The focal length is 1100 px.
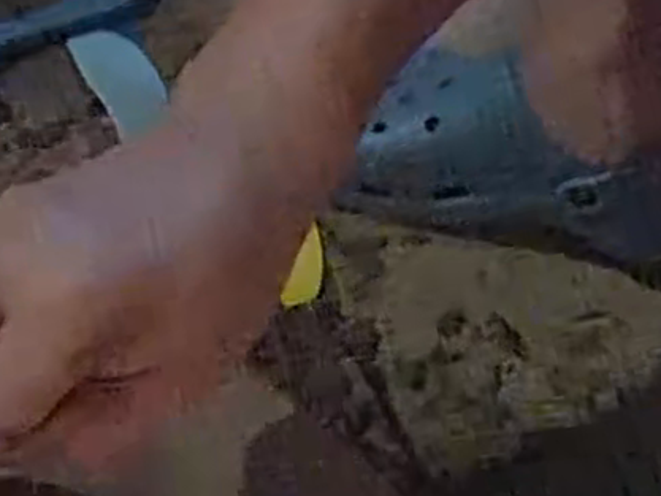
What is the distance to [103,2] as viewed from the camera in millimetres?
703

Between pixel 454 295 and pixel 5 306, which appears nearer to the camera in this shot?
pixel 5 306

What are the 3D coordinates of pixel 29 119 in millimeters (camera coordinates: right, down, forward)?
(-189, -81, 671)

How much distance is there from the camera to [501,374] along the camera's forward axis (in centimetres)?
62.9

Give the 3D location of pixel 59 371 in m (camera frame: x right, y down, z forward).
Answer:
(-0.074, 0.034, 0.296)

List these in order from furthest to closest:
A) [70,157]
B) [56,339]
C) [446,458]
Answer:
[70,157]
[446,458]
[56,339]

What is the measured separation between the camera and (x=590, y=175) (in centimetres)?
62.3

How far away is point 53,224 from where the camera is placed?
32.1 cm

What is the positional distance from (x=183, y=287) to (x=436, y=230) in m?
0.348

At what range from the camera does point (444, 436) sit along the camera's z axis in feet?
2.012

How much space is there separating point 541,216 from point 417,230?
6.9 cm

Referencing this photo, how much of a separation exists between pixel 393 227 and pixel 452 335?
2.78 inches

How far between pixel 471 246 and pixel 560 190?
60 mm

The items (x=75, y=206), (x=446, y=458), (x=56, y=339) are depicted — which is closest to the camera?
(x=56, y=339)

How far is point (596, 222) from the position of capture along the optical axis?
63.6 centimetres

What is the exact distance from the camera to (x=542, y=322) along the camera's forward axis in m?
0.641

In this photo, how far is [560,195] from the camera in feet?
2.079

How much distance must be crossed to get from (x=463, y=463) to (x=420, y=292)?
97 millimetres

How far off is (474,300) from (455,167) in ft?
0.249

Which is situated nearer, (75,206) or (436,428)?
(75,206)

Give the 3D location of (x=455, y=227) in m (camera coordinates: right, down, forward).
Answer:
(0.071, -0.013, 0.658)

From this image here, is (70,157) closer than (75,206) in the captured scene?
No

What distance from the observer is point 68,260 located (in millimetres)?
312
